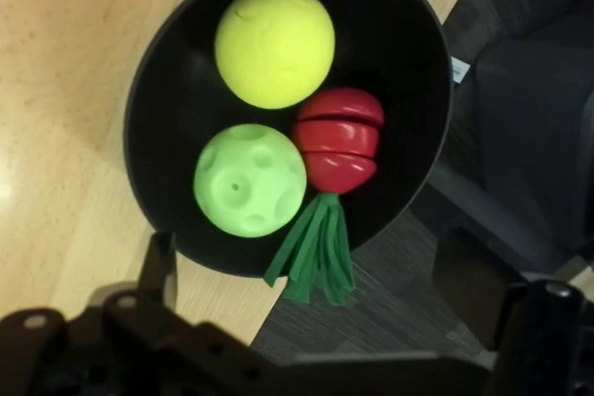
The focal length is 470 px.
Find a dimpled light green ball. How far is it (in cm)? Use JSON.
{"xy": [251, 182], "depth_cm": 24.2}
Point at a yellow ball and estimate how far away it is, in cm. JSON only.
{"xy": [276, 54], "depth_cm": 21.7}
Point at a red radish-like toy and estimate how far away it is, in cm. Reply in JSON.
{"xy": [337, 139], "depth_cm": 25.8}
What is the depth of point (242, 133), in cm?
24.9
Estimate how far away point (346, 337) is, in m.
1.75
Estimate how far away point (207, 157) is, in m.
0.26
